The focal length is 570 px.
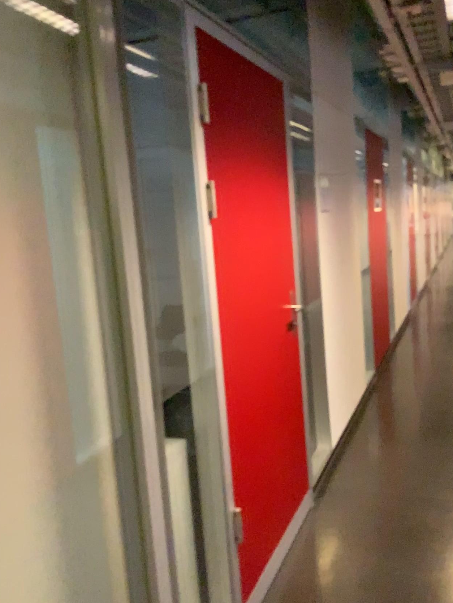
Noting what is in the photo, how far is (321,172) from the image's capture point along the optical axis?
3270 millimetres

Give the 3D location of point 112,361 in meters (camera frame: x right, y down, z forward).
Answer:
(-0.25, 0.13, 1.25)

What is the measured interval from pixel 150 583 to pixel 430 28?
102 inches

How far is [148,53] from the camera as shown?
175 centimetres

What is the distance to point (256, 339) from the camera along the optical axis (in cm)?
227

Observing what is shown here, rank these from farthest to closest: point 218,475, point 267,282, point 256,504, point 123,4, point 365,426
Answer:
point 365,426
point 267,282
point 256,504
point 218,475
point 123,4

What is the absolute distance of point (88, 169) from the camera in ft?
3.88

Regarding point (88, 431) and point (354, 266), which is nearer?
point (88, 431)

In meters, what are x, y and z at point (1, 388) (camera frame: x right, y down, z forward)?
(-0.40, 0.16, 1.03)

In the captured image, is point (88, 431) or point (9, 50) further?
point (88, 431)

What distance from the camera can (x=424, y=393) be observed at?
4540 mm

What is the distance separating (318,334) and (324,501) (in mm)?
897

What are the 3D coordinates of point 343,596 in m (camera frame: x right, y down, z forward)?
(0.45, 1.15, 2.24)

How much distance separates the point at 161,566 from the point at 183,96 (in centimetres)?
132

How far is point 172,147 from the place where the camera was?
1.80 metres

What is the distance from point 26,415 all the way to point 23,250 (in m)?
0.31

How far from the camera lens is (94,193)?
3.88 feet

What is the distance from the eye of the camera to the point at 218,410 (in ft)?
6.29

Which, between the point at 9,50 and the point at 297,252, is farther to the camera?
the point at 297,252

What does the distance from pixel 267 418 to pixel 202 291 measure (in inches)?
29.9

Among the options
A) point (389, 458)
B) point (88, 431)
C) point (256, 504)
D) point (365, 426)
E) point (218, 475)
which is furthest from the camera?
point (365, 426)

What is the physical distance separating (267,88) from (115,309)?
158 cm

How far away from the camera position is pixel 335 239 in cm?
356
